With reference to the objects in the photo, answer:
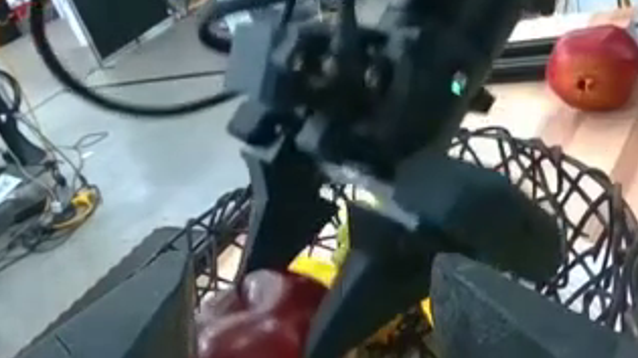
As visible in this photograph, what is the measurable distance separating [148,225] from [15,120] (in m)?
1.177

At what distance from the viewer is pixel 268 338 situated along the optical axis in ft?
0.903

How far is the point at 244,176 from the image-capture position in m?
2.840

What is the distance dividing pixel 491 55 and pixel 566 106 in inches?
15.73

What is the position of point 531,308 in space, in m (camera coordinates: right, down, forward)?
(0.027, 0.016, 0.086)

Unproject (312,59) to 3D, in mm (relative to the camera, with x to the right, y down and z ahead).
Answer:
(-3, -46, 256)

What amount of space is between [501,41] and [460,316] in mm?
227

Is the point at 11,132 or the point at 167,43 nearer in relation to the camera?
the point at 11,132

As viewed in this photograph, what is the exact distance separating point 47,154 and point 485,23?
11.494 ft

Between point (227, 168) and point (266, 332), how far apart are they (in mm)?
2713

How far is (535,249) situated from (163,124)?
145.52 inches

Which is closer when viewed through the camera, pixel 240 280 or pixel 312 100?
pixel 312 100

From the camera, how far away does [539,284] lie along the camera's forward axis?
0.251 meters

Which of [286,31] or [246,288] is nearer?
[286,31]

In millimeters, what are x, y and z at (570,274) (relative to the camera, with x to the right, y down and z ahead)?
(163, 62, 448)

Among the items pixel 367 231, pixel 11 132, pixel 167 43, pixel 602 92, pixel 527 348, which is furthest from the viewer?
pixel 167 43

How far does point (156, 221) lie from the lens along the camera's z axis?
9.065 feet

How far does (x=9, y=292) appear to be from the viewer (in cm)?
268.0

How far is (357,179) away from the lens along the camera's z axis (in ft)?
0.950

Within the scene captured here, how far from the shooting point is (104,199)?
315.8 centimetres

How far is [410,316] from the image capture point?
0.442 m

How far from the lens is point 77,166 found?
11.911ft

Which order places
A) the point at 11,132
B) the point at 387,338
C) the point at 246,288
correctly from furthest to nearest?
the point at 11,132, the point at 387,338, the point at 246,288
